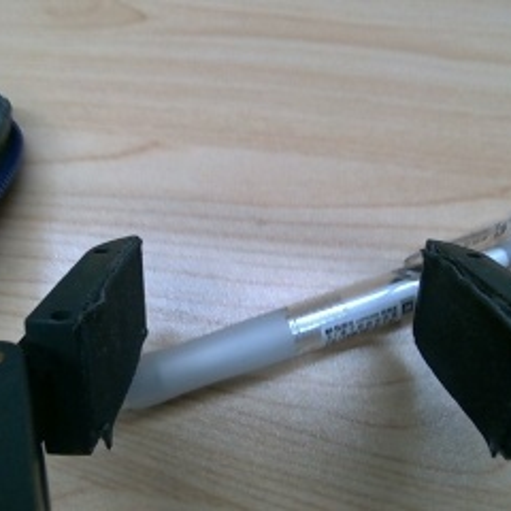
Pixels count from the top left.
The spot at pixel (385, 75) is 0.000 m above the table.
